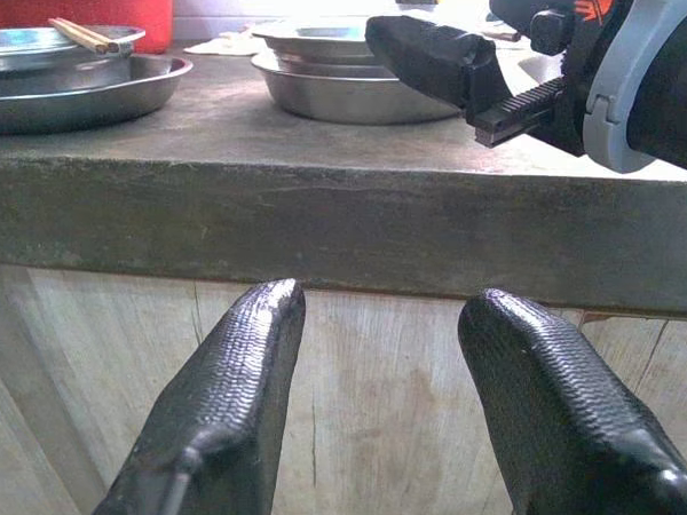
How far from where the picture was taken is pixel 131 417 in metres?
0.420

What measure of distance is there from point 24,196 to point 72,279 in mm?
76

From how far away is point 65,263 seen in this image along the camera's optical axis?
0.972ft

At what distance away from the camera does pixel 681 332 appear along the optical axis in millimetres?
280

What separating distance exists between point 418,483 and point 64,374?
1.054ft

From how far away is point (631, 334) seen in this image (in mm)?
286

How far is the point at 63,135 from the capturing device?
0.292m

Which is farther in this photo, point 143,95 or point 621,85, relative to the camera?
point 143,95

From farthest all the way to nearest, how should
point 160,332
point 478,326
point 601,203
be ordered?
point 160,332 → point 601,203 → point 478,326

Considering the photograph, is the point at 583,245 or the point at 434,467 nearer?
the point at 583,245

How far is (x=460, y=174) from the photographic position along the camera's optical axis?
22.9 centimetres

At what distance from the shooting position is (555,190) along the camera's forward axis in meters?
0.225

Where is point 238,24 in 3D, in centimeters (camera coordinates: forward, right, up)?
(72.8, -16.4, 36.6)

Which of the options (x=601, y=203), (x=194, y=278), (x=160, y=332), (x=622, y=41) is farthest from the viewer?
(x=160, y=332)

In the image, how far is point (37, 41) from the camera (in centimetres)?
36.4

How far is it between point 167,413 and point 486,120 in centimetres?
14.4

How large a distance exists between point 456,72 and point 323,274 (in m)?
0.138

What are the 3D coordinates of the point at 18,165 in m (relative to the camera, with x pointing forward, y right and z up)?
(0.263, -0.183, 0.052)

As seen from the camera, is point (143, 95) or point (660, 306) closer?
point (660, 306)

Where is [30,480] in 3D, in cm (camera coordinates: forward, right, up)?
(40.8, -27.5, -19.5)

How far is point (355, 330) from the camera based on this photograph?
31.9 cm

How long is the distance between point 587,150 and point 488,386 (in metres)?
0.100

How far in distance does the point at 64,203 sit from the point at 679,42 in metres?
0.294
